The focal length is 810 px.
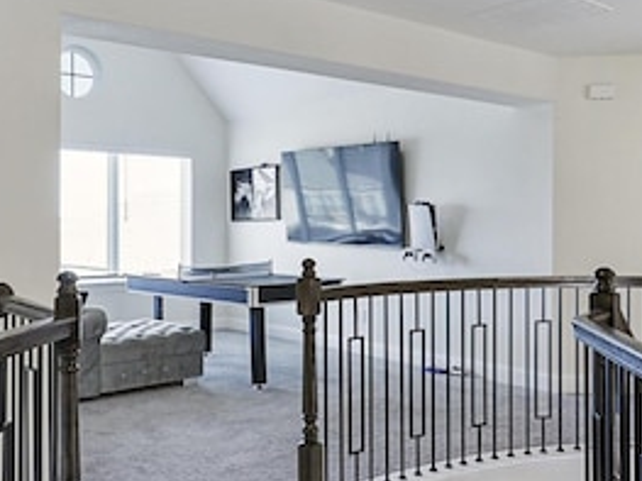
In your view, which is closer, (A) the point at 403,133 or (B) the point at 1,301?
(B) the point at 1,301

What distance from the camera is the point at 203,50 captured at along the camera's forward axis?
3.72 metres

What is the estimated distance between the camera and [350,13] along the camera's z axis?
4.14m

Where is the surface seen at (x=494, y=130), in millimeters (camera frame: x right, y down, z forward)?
(1247, -801, 5888)

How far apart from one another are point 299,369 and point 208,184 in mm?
2683

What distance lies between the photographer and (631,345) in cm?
171

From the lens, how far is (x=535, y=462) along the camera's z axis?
13.2ft

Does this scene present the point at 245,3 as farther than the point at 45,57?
Yes

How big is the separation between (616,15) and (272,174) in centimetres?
408

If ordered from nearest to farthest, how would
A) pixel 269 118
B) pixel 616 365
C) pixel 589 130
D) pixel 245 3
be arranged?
pixel 616 365 < pixel 245 3 < pixel 589 130 < pixel 269 118

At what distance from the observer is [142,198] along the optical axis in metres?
7.98

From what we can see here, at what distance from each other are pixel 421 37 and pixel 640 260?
7.13 ft

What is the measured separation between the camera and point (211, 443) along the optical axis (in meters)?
4.29

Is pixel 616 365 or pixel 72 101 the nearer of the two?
pixel 616 365

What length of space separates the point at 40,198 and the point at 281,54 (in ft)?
4.73

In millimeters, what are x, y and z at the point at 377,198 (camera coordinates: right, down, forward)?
(456, -350, 6717)

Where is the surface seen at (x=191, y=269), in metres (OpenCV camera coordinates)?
(-1.15, 0.25, 7.11)

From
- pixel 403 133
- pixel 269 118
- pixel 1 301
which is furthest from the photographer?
pixel 269 118

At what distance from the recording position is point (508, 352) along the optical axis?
214 inches

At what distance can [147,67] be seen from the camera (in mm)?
7702

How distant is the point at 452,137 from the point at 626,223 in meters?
1.45

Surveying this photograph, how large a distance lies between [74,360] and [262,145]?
228 inches

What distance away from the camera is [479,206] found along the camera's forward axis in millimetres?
6049
